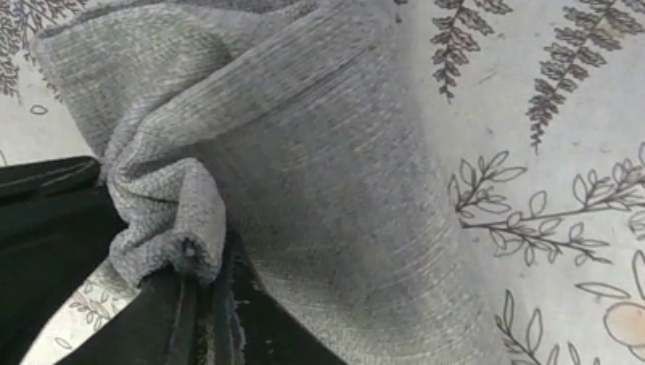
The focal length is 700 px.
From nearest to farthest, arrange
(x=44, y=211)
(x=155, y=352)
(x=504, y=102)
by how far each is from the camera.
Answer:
(x=155, y=352), (x=44, y=211), (x=504, y=102)

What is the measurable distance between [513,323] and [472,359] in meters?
0.012

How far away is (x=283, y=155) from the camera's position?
0.126m

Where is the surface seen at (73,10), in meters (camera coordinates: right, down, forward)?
(-0.060, -0.041, 0.158)

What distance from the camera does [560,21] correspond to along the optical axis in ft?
0.416

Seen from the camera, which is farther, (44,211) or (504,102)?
(504,102)

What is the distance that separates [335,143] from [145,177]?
3.5 centimetres

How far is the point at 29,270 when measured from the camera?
0.374 feet

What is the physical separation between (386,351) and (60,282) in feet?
0.219

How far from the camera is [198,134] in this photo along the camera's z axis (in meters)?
0.121

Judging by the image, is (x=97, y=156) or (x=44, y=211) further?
(x=97, y=156)

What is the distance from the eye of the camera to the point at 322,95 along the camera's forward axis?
12.2 cm

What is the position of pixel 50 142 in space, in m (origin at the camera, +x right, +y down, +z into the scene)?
(-0.072, -0.011, 0.175)

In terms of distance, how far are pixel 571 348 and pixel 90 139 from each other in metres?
0.106

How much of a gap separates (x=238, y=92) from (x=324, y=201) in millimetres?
27

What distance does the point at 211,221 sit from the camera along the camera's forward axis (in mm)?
122

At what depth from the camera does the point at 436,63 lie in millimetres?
136

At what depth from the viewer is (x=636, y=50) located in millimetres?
125

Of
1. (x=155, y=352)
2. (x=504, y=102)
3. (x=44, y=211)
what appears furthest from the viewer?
(x=504, y=102)

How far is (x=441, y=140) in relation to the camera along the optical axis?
0.464ft

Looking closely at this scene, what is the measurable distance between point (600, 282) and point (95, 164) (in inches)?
3.87

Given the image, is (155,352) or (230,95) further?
(230,95)

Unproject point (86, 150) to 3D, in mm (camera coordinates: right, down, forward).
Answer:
(-61, -8, 172)
